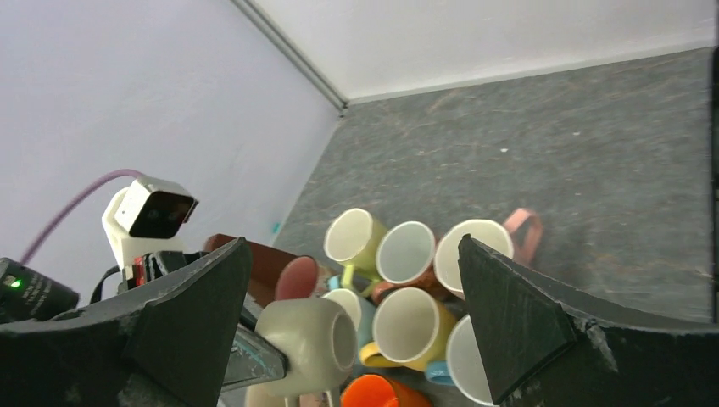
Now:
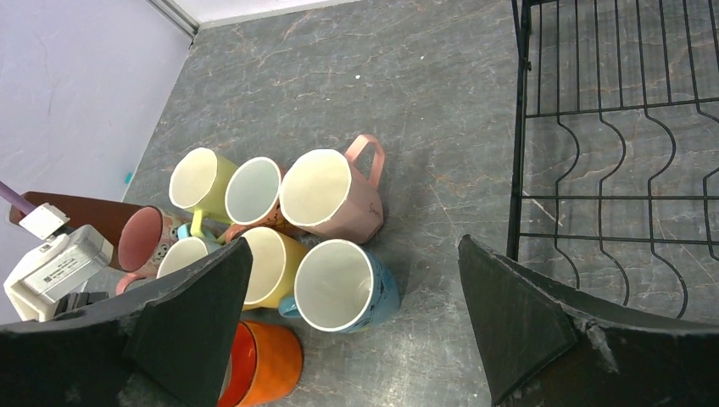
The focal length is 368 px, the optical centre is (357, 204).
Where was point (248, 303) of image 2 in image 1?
[392, 360]
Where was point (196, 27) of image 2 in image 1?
[345, 102]
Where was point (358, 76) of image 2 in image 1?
[504, 150]
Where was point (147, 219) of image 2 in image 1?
[303, 267]
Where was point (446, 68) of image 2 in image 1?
[606, 144]
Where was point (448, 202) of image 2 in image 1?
[612, 284]
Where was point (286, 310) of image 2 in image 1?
[432, 375]
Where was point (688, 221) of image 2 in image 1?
out of view
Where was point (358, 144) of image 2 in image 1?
[517, 217]
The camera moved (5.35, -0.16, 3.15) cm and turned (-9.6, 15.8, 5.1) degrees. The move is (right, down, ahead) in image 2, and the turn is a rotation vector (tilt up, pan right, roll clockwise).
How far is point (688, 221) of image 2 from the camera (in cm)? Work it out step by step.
Same point in image 1: out of view, so can't triangulate
Estimated depth ≈ 30.7 cm
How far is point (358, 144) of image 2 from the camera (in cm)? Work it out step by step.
Same point in image 1: (517, 217)
Lens distortion: small
Corrected for the turn = (517, 217) rotated by (9.6, -15.8, -5.1) degrees = (406, 147)
Disparity in x = 406 − 358 = 48 px
Pixels from centre = 406 − 357 = 49 px
Depth = (focal length × move right − pixels from centre × move ahead) ÷ disparity = (368 × 5.35 − 49 × 3.15) ÷ 48 = (1968.8 − 154.35) ÷ 48 = 1814.45 ÷ 48 = 37.8 cm
